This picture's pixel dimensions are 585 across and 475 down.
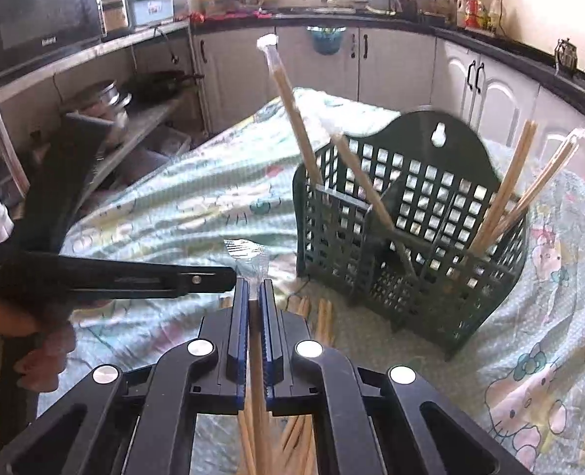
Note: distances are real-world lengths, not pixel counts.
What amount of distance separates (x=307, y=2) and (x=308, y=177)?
1906 millimetres

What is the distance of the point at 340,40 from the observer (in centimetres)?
116.5

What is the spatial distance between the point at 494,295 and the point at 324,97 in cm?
59.0

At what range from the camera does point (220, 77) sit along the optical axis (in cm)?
137.5

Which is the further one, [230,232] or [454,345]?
[230,232]

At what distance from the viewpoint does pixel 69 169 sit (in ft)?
0.390

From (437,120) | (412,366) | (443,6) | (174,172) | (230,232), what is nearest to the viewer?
(437,120)

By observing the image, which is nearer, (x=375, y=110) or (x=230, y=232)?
(x=230, y=232)

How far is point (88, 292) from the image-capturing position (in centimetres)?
11.0

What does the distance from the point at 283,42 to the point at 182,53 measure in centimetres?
51.5

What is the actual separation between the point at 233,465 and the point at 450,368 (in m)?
0.183

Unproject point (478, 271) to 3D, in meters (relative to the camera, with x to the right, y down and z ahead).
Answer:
(0.126, 0.025, 0.177)

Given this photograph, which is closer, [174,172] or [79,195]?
[79,195]

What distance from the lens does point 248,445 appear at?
176 mm

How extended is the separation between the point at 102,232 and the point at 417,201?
36.7cm

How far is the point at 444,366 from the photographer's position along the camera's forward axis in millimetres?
216

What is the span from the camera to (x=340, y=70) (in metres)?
1.322

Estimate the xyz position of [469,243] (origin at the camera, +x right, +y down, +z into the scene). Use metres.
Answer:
(0.154, 0.008, 0.230)

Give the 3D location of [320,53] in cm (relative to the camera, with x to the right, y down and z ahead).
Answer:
(15.9, -86.3, 124.7)

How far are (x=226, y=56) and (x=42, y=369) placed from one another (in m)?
1.544

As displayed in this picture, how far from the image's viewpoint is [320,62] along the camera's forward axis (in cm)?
130.1

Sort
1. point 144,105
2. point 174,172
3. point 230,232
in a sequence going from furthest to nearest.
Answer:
point 144,105
point 174,172
point 230,232

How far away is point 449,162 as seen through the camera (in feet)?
0.689
